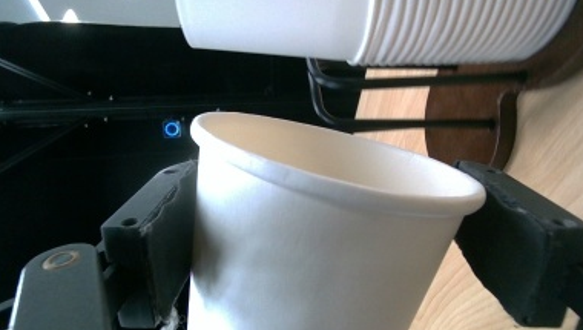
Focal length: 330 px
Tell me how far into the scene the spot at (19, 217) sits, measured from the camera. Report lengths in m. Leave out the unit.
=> 1.389
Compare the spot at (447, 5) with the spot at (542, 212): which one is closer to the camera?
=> spot at (542, 212)
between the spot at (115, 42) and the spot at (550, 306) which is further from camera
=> spot at (115, 42)
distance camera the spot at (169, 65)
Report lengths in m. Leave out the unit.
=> 1.367
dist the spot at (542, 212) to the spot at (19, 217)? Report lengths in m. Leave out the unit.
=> 1.783
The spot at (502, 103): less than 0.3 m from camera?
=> yep
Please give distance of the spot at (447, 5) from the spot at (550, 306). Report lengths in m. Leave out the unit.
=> 0.135
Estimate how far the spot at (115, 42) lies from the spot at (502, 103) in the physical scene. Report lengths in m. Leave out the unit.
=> 1.409
